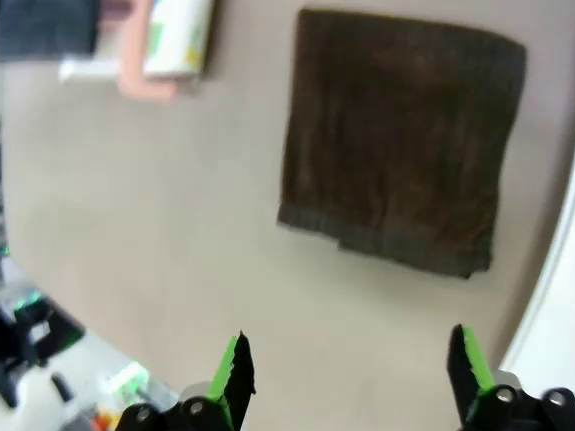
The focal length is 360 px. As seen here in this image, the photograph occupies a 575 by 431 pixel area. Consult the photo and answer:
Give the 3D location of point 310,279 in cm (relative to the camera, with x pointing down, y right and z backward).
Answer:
(5.0, 1.8, -28.2)

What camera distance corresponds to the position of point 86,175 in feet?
1.28

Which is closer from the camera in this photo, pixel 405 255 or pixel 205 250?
pixel 405 255

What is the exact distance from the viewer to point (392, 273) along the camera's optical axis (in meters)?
0.25

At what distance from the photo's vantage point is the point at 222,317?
1.089 feet

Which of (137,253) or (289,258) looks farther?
(137,253)

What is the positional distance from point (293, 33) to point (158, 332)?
335 millimetres

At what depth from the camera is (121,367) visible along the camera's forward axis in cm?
58.8

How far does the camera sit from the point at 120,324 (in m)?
0.42

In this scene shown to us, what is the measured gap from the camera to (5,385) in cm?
192.3

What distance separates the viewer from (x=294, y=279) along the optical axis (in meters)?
0.29

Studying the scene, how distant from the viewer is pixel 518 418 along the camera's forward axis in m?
0.07

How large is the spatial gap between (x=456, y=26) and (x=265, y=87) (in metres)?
0.15

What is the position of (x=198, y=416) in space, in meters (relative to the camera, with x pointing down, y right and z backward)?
(0.051, -0.023, -0.081)

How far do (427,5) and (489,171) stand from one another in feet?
0.38

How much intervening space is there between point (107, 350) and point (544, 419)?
0.69 metres

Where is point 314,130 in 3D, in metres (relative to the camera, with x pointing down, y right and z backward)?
(-0.058, 0.019, -0.245)

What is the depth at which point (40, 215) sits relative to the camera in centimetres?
46.6

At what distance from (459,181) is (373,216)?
0.06 metres

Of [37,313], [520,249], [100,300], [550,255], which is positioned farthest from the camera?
[37,313]

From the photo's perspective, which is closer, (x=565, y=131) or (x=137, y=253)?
(x=565, y=131)

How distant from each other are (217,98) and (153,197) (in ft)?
0.40

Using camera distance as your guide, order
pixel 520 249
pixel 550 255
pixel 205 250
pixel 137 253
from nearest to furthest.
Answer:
pixel 550 255, pixel 520 249, pixel 205 250, pixel 137 253
